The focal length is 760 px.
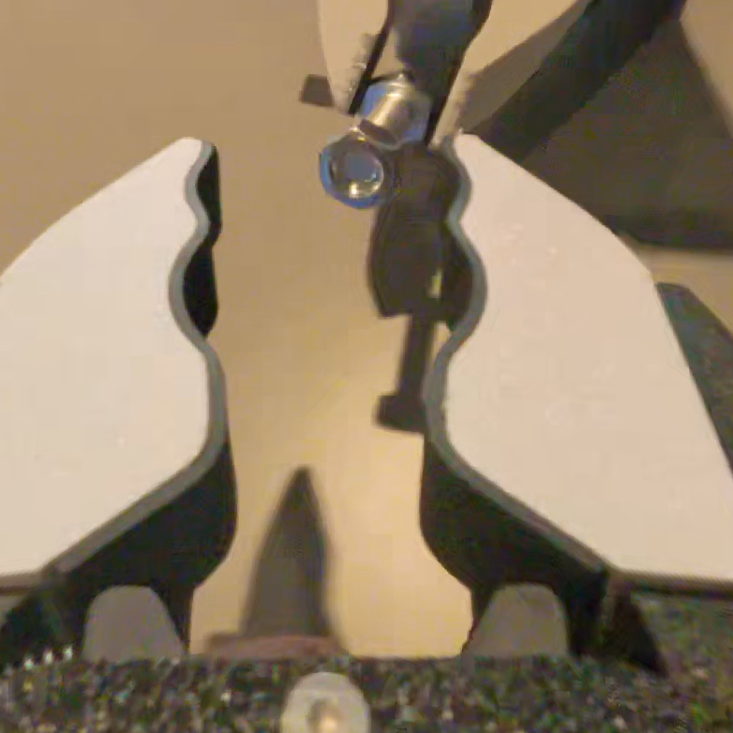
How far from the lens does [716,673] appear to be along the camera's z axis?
6.2cm

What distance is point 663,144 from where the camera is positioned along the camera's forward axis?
0.801 ft

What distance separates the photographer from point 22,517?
0.224 ft

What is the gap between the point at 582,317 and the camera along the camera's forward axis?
0.09 meters

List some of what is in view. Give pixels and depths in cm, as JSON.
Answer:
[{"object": "nut", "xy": [398, 105], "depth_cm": 16.8}]

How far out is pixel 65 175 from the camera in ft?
0.88
